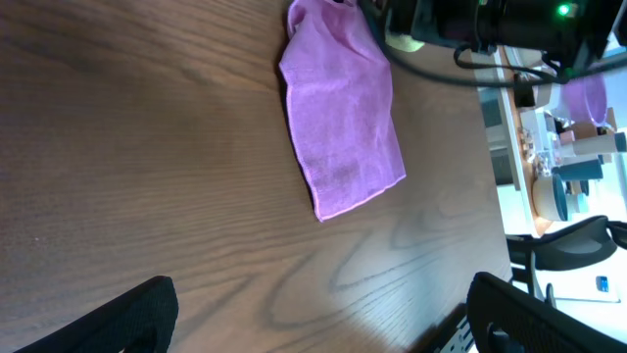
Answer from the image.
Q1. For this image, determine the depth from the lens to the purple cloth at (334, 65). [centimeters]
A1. 42.5cm.

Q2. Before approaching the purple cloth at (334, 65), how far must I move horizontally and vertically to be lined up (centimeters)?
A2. Right 2.5cm, up 2.0cm.

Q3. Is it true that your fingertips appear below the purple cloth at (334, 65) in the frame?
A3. Yes.

